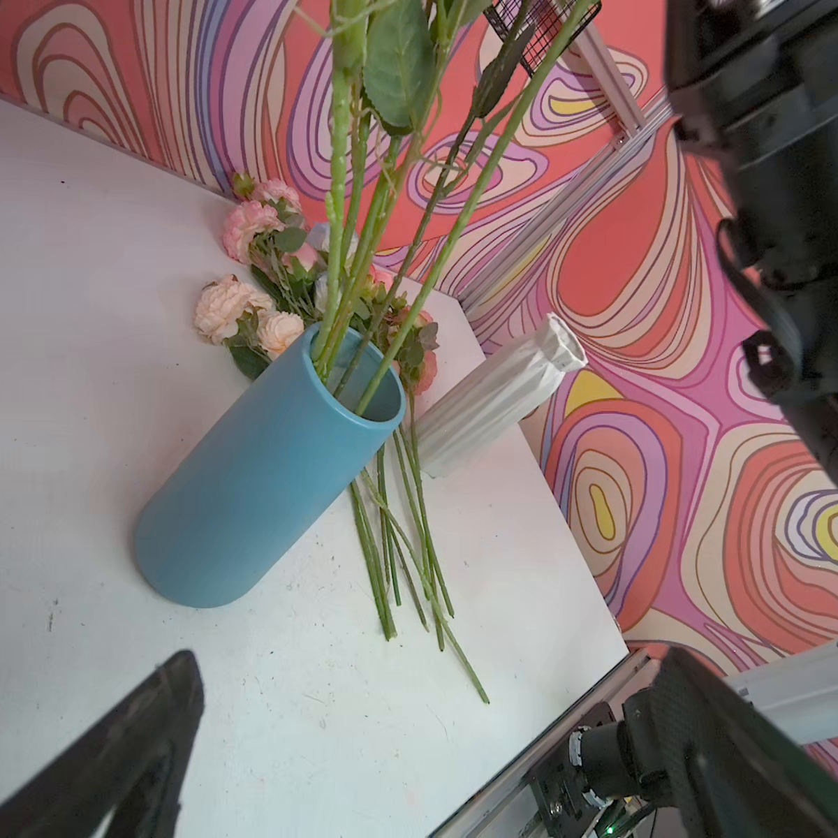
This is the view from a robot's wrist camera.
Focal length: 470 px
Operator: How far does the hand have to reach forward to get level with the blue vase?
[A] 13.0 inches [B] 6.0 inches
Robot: B
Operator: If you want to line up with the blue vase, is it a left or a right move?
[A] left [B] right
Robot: A
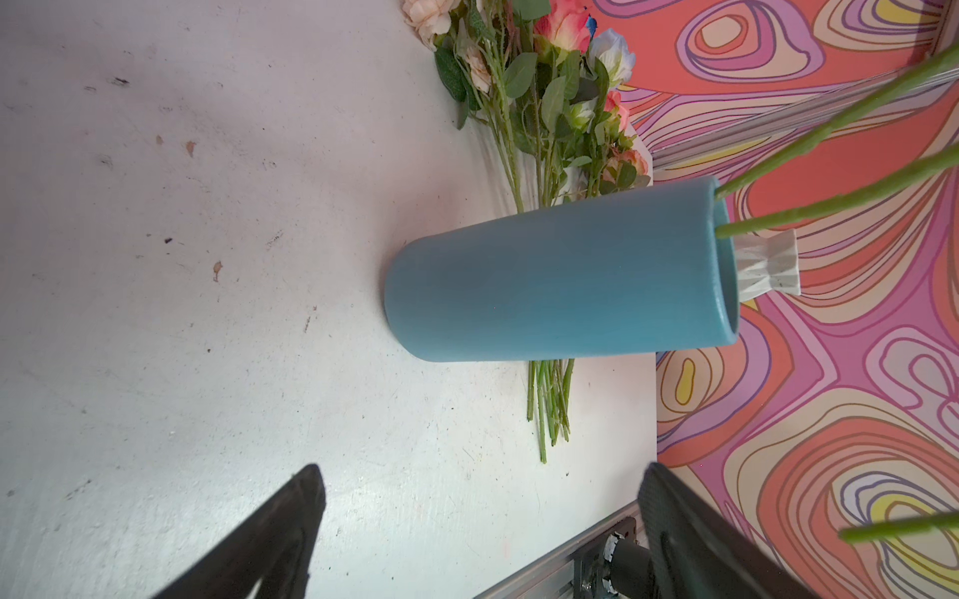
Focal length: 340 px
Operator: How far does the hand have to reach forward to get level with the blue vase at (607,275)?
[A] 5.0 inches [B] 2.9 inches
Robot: B
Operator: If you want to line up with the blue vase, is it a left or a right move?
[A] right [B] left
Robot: A
